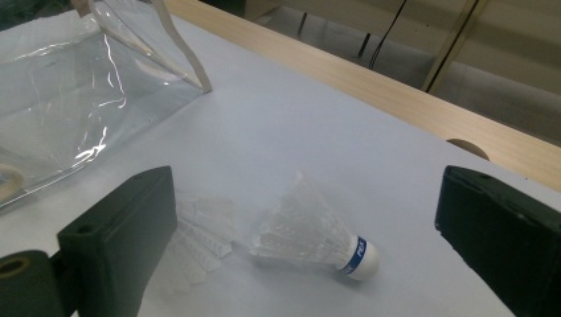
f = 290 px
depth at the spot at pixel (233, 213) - 21.8cm.
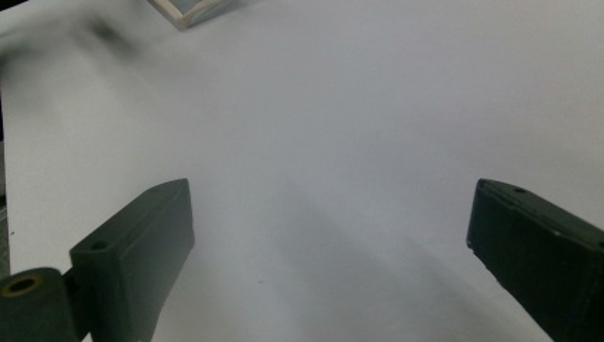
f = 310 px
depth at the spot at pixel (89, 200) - 18.2cm.
